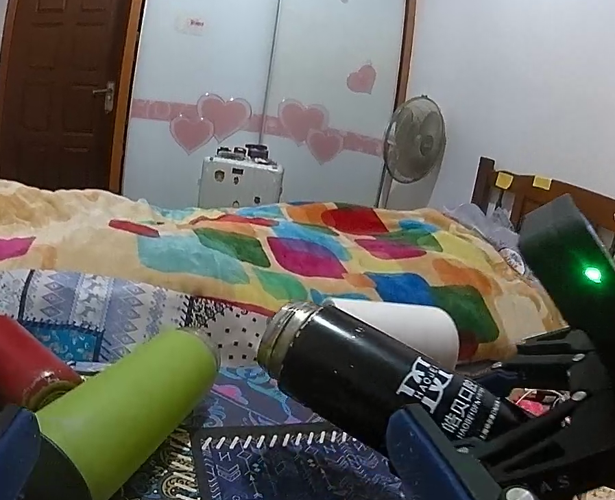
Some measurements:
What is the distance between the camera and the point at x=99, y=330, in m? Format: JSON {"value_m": 0.475}
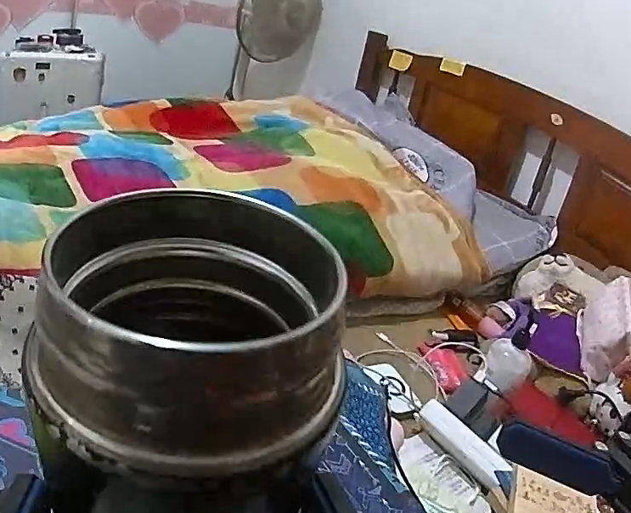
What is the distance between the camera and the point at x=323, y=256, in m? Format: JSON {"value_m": 0.099}
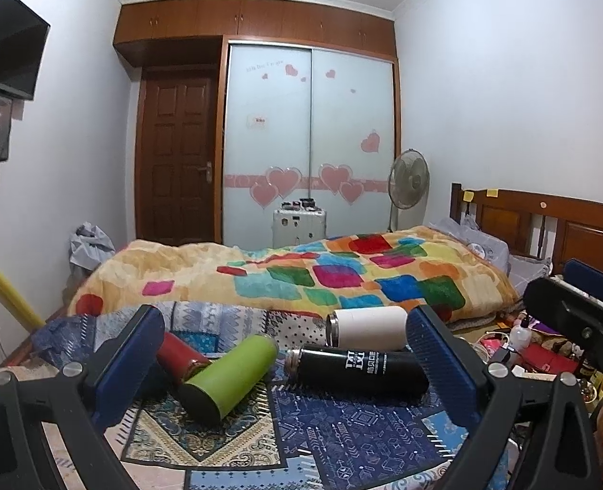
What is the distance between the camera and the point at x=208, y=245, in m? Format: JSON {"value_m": 1.207}
